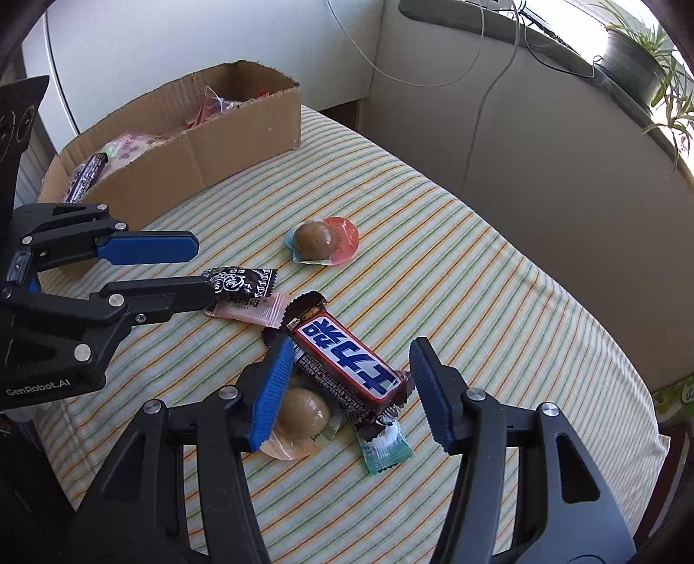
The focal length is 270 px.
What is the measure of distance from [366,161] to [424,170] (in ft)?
1.426

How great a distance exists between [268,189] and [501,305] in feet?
0.631

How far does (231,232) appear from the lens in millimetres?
174

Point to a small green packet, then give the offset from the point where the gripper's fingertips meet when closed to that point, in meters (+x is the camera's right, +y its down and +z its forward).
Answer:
(384, 447), offset (0.017, 0.050, -0.016)

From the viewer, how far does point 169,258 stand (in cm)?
12.5

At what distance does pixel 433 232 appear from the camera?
0.617 ft

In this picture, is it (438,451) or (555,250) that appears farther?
(555,250)

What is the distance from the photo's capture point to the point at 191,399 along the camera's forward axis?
117 mm

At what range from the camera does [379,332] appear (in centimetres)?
14.9

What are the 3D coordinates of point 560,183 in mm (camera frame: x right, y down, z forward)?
(391, -167, 357)

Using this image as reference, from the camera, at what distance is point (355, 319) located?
0.497ft

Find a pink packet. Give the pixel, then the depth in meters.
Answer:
(251, 306), 0.141 meters

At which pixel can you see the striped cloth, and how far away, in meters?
(477, 269), 0.175 meters

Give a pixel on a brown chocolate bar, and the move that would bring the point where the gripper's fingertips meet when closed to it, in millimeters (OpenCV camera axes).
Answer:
[347, 360], offset (-1, 3, -9)

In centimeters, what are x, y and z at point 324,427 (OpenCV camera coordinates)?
(-1.2, 7.4, 11.5)

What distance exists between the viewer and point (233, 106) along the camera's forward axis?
0.525 feet

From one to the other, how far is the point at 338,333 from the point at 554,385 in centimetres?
15.7

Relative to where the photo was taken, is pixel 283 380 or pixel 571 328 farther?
pixel 571 328

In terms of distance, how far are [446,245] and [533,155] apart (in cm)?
38.3

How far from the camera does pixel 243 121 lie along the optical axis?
16.5 cm

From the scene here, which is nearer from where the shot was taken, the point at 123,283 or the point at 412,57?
the point at 123,283
